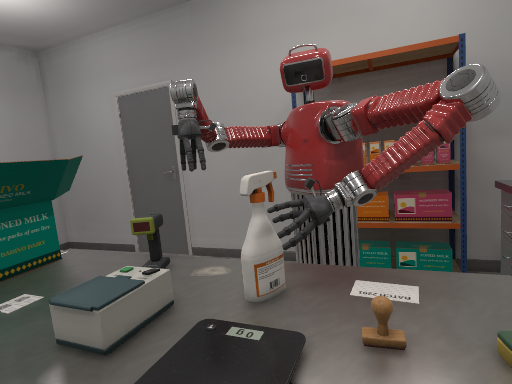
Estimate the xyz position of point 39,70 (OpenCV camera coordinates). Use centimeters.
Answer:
(-301.4, -169.2, 428.2)

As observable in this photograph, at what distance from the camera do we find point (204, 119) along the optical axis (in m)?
1.093

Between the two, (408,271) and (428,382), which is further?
(408,271)

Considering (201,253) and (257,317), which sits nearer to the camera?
(257,317)

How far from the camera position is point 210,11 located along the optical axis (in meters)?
3.168

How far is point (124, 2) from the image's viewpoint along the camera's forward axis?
3.157 metres

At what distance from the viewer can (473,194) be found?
8.256 feet

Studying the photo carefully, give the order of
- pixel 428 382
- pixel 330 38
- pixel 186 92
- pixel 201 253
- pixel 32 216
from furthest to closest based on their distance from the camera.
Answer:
pixel 201 253 → pixel 330 38 → pixel 32 216 → pixel 186 92 → pixel 428 382

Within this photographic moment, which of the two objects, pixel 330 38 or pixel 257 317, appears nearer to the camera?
pixel 257 317

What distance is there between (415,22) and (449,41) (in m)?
0.578

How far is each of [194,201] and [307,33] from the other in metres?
2.117

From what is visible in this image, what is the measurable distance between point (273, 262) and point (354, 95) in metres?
2.484

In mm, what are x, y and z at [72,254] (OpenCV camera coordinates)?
(-684, 233, 1146)

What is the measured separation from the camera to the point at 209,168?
3453 mm

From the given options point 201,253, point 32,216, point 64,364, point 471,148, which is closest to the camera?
point 64,364

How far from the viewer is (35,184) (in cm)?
97.2

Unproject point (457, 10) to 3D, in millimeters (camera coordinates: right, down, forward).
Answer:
(1558, -1403, 2377)

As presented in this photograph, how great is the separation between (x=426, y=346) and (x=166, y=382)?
38.0 cm

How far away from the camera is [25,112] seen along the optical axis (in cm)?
409.6

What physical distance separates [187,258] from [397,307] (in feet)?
2.057

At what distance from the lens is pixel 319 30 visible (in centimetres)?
278.7

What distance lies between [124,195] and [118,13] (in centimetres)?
211.4

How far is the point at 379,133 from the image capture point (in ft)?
8.929
